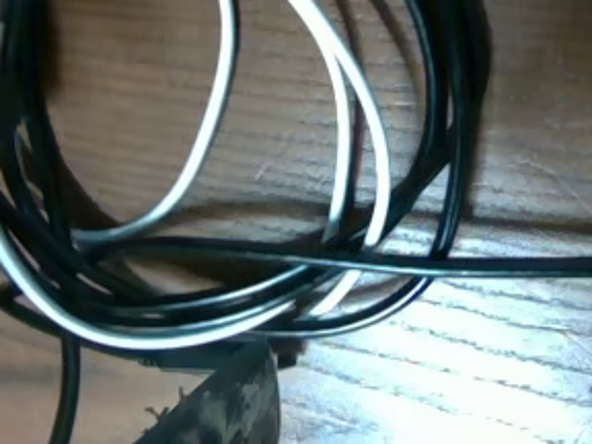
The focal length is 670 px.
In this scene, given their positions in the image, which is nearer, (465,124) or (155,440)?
(155,440)

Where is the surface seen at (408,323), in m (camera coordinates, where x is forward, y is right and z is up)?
(0.168, 0.029, -0.026)

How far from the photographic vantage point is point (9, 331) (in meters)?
0.224

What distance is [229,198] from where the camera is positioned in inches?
7.09

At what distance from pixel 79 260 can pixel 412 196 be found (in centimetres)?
9.6

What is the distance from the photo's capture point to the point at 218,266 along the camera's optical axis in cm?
18.7

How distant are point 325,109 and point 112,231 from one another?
0.238 feet

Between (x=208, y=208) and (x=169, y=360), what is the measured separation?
0.156 ft

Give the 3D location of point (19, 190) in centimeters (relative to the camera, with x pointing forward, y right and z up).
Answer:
(19.7, -7.3, 0.9)

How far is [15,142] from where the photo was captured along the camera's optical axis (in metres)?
0.199

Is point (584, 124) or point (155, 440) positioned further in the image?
point (584, 124)

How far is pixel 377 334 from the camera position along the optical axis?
0.173 meters

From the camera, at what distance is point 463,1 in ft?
0.466

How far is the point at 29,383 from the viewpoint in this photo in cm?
22.6

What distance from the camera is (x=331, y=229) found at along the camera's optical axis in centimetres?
16.6

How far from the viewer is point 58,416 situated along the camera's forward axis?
0.736ft

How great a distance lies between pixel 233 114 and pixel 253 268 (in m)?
0.041

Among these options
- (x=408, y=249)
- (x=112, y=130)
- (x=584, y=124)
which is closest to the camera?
(x=584, y=124)

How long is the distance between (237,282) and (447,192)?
0.063m

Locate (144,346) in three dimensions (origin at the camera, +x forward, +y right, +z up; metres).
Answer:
(0.185, -0.038, -0.032)

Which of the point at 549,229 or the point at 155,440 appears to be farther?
the point at 549,229

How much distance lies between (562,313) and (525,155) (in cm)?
3.9

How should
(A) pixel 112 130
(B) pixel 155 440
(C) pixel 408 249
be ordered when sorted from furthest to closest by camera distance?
(A) pixel 112 130 > (C) pixel 408 249 > (B) pixel 155 440
